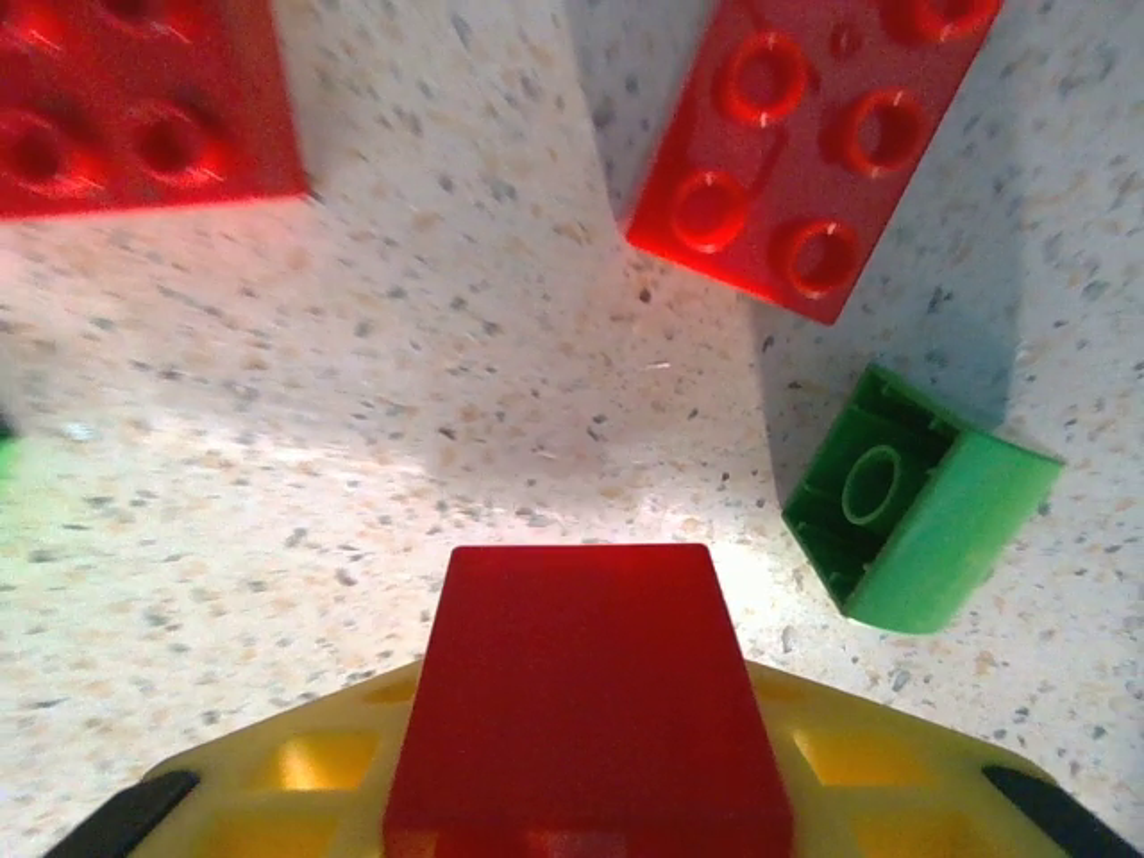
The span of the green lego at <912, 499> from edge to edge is 32 millimetres.
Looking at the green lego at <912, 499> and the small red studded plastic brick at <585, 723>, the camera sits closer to the small red studded plastic brick.
